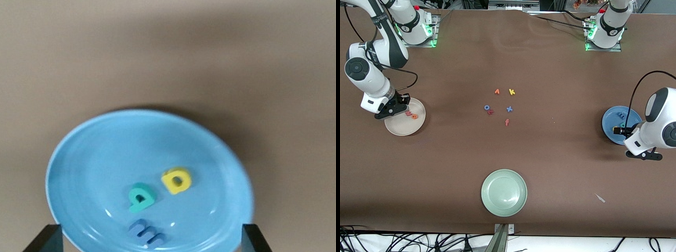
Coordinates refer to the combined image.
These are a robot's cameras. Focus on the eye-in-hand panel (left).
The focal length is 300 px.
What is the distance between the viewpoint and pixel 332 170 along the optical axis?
0.913ft

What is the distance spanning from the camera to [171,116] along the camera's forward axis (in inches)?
9.77

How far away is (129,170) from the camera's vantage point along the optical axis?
29.9 centimetres

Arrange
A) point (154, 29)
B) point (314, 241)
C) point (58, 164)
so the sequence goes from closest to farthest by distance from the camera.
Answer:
1. point (154, 29)
2. point (58, 164)
3. point (314, 241)

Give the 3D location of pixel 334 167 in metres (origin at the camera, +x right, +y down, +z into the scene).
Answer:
(0.153, 0.038, 0.277)

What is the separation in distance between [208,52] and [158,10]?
2.05 inches

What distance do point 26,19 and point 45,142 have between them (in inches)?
4.62

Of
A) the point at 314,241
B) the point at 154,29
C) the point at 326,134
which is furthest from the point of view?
the point at 314,241

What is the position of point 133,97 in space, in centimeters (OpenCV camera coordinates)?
(-3.1, -2.6, 27.0)

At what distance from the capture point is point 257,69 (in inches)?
9.70

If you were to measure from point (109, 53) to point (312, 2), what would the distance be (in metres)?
0.164

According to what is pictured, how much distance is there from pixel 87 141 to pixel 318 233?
0.250 metres

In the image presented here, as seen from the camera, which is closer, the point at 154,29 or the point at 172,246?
the point at 154,29

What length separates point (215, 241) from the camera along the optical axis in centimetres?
31.0

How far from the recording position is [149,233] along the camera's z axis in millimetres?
325

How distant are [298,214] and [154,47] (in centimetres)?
21.6

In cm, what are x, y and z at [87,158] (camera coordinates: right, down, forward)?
(-7.7, 3.1, 29.3)

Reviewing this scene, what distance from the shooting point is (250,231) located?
5.51 inches

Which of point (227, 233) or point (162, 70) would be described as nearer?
point (162, 70)

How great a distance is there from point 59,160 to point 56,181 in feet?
0.084

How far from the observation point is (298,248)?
1.057 feet

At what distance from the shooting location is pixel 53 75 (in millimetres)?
271

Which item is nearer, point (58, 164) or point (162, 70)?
point (162, 70)
